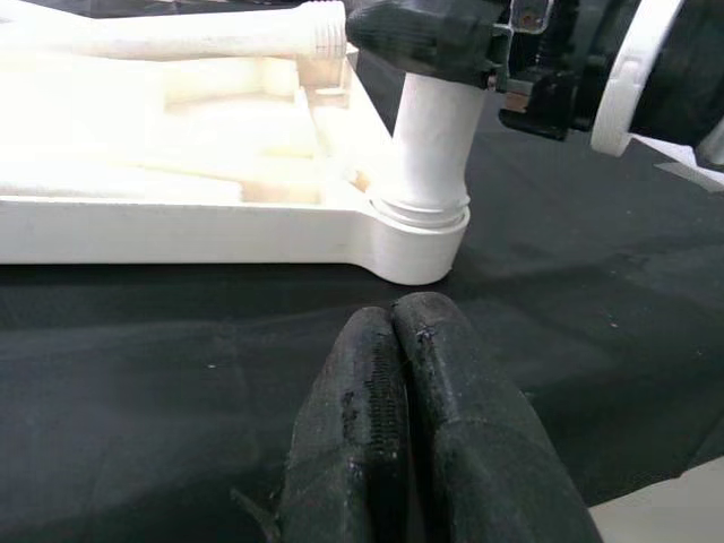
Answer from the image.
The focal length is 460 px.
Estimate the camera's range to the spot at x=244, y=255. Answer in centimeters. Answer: roughly 24.3 cm
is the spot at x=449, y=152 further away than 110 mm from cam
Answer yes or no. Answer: yes
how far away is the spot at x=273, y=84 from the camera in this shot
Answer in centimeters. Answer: roughly 38.8 cm
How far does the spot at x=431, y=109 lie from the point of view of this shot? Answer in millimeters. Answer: roughly 198 mm
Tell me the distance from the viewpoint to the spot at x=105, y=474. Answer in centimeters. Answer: roughly 15.9 cm
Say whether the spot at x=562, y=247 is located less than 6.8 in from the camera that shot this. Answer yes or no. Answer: no
